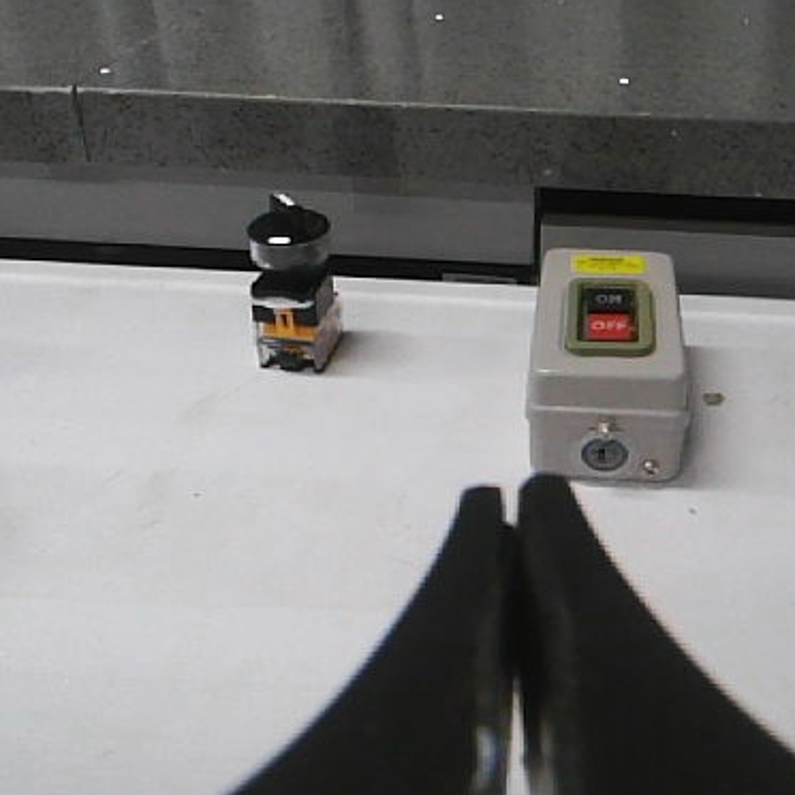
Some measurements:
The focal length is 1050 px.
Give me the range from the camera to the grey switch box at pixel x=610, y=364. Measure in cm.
38.3 centimeters

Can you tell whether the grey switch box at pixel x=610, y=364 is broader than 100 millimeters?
nope

